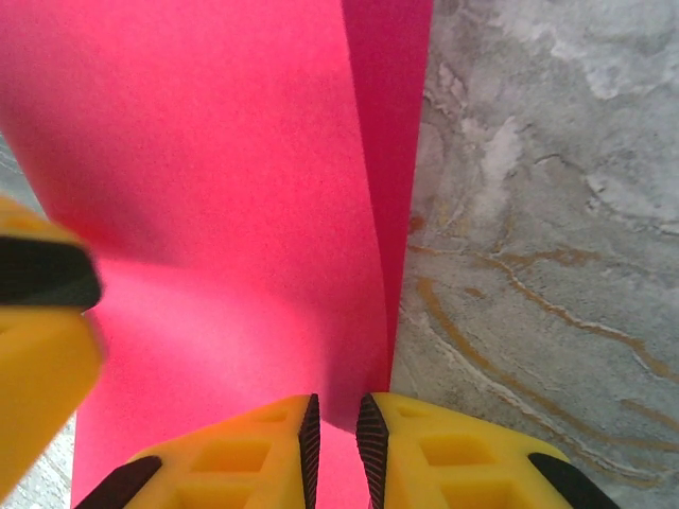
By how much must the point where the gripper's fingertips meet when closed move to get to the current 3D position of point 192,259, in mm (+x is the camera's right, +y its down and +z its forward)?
(-36, -34, 3)

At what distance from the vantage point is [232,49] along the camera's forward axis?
0.07 meters

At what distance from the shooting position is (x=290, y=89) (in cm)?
7.3

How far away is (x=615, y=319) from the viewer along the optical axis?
67mm

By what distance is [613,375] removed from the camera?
0.07 metres

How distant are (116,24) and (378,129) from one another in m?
0.06

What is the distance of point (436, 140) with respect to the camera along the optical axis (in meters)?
0.07

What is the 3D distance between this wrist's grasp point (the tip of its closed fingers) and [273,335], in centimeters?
2.4

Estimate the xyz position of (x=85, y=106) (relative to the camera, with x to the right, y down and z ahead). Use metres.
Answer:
(-0.057, -0.033, 0.092)

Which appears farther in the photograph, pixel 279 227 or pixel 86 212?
pixel 86 212

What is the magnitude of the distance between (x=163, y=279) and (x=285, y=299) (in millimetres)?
36

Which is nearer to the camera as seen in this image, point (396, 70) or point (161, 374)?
point (396, 70)

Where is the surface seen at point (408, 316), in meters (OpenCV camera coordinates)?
(0.014, 0.012, 0.083)

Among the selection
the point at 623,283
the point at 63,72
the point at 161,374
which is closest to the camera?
the point at 623,283

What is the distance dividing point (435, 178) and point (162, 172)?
0.06 metres

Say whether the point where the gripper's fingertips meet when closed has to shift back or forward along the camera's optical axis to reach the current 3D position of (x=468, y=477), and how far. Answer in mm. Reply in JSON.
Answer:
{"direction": "back", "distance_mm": 35}

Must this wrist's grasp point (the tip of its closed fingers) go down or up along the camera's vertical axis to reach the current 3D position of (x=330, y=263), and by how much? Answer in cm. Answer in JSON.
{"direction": "up", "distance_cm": 3.4}

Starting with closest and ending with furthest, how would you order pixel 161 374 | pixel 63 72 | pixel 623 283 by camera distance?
1. pixel 623 283
2. pixel 63 72
3. pixel 161 374

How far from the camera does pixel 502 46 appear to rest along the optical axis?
0.212 ft

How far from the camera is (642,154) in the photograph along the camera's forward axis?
0.199 feet

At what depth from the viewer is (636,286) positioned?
6.5 centimetres

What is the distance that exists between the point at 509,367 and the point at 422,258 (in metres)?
0.03

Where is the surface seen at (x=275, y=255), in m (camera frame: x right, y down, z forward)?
(-0.014, 0.000, 0.086)

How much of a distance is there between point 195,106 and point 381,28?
0.128 feet

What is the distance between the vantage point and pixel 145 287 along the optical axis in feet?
0.35
